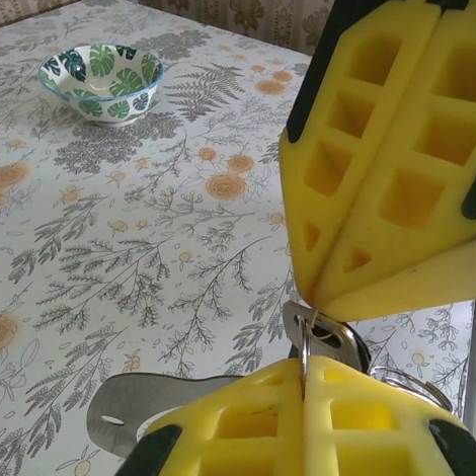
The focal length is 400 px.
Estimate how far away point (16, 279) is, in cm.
29.6
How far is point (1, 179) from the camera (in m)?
0.363
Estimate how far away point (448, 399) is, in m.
0.271
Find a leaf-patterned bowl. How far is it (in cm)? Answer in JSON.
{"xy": [105, 81], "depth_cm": 46.2}
